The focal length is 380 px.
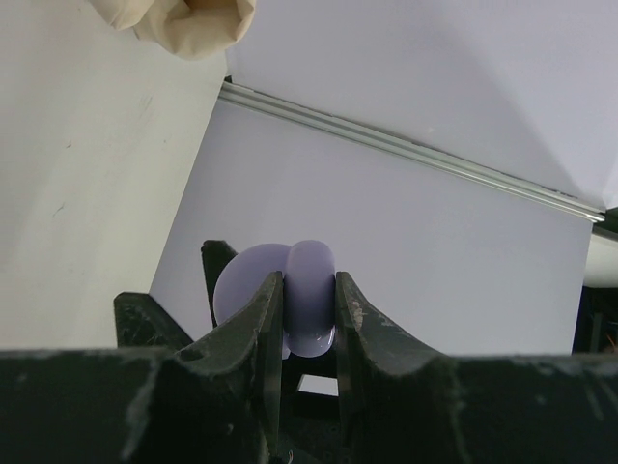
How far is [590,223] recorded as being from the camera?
89.3 cm

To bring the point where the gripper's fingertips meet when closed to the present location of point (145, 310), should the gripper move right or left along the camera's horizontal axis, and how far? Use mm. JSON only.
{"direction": "left", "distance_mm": 58}

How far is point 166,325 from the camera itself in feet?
0.441

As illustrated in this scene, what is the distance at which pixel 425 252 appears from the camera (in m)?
0.825

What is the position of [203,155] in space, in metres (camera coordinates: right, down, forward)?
(-0.238, -0.162, 0.802)

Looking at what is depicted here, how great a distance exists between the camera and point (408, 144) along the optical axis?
2.764 feet

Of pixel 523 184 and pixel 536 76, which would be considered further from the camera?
pixel 523 184

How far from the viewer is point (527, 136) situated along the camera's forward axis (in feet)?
2.313

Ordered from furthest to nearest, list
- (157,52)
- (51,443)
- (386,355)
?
(157,52) > (386,355) > (51,443)

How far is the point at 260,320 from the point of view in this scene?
9.6 centimetres

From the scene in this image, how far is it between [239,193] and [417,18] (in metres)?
0.466

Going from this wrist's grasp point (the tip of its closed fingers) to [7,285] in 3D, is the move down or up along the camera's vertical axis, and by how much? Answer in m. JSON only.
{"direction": "down", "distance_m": 0.024}

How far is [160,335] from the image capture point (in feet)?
0.433

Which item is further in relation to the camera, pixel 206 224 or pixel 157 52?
pixel 206 224

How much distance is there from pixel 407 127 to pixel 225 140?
1.281 ft

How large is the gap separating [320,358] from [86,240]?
322 millimetres

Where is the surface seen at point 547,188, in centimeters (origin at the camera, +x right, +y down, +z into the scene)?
(54.7, -10.1, 87.7)

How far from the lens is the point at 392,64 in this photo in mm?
608

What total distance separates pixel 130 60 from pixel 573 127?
2.236 feet

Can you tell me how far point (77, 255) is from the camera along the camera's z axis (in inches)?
15.43

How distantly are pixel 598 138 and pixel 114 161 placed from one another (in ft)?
2.484

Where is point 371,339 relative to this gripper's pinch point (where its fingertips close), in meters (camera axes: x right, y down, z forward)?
(0.015, 0.005, -0.065)

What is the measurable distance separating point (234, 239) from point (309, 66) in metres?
0.365

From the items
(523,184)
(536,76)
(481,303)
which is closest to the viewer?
(536,76)

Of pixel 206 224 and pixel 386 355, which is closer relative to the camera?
pixel 386 355

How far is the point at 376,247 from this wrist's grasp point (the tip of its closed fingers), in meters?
0.677

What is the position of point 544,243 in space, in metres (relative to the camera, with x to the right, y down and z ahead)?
(0.532, 0.028, 0.867)
